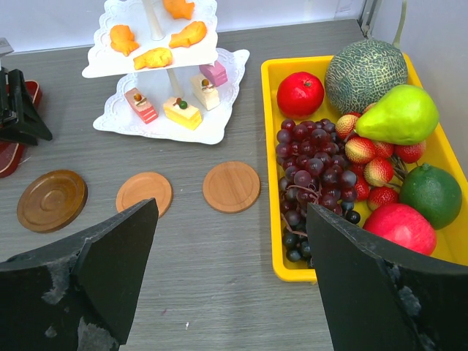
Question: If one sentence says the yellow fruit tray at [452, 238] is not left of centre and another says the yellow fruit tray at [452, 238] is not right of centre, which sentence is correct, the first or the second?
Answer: The first.

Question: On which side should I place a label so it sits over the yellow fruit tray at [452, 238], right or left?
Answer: Right.

